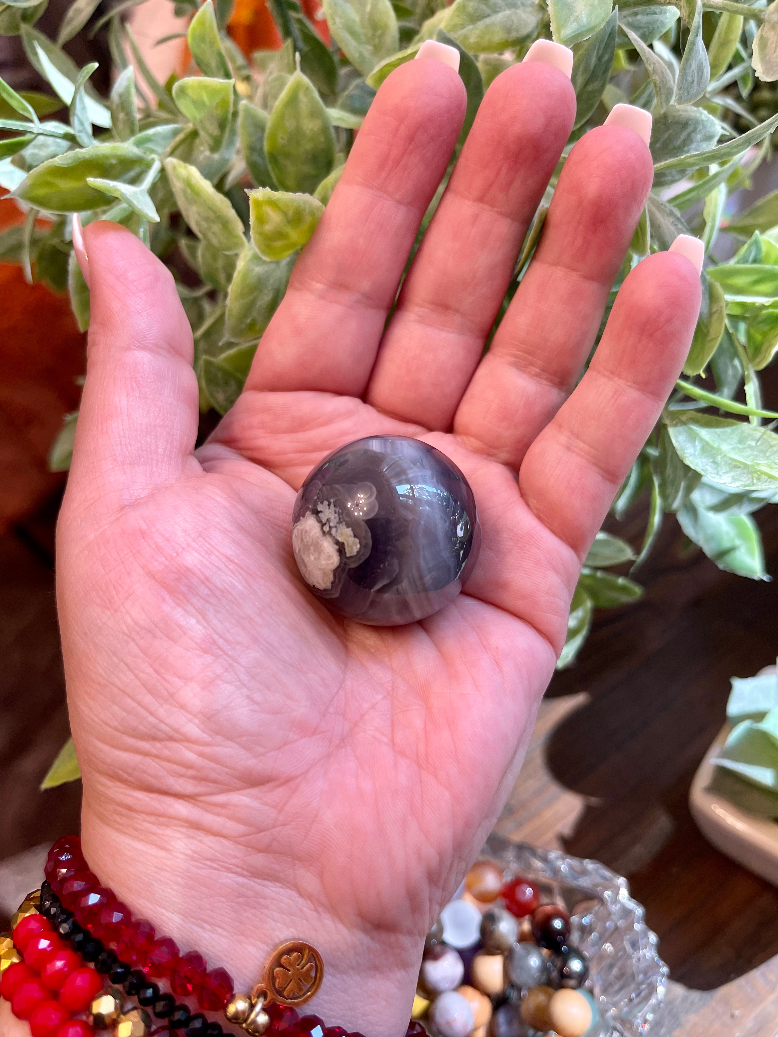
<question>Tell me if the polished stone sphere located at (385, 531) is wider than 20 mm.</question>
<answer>Yes</answer>
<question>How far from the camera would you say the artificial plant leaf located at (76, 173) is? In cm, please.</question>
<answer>21.6 cm</answer>
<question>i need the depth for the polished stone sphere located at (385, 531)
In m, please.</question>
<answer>0.217 m</answer>
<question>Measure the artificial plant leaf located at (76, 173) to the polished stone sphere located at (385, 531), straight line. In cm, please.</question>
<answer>9.9 cm</answer>
